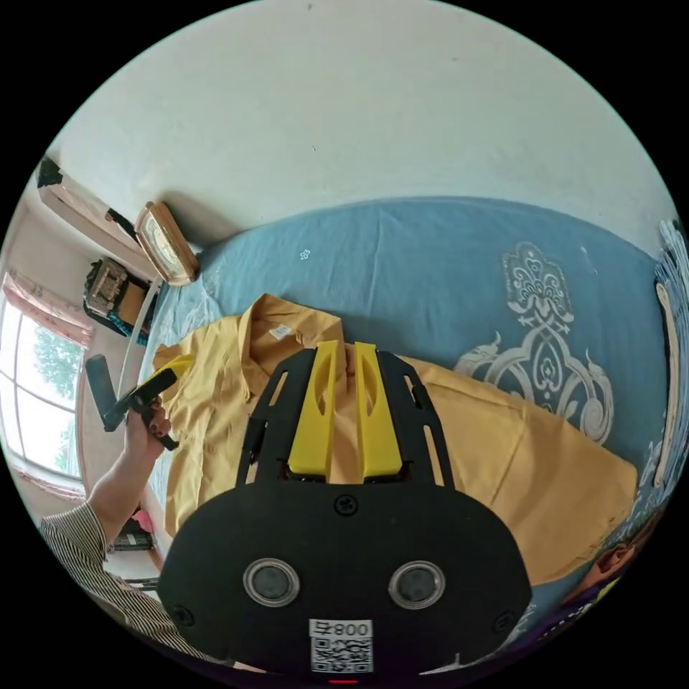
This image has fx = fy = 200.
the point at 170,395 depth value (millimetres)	493
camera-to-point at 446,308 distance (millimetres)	265
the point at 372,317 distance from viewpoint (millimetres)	307
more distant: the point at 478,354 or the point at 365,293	point at 365,293
